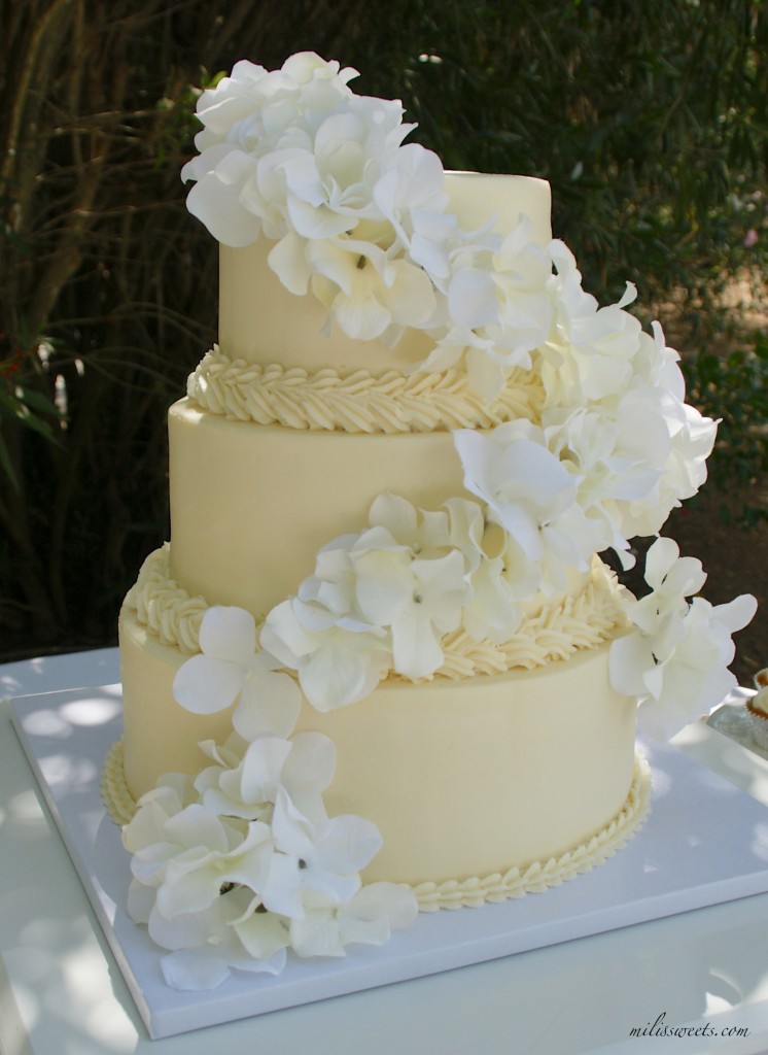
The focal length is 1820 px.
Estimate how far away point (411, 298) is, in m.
0.836
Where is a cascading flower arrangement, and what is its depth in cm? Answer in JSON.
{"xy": [409, 559], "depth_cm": 84.7}
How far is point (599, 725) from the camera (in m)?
0.938
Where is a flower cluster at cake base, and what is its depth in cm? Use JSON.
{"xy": [253, 834], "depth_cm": 85.0}
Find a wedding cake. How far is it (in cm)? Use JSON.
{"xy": [394, 547], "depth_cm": 84.0}
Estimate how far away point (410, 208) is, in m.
0.829
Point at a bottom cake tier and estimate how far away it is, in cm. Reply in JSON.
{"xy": [440, 770], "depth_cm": 88.7}
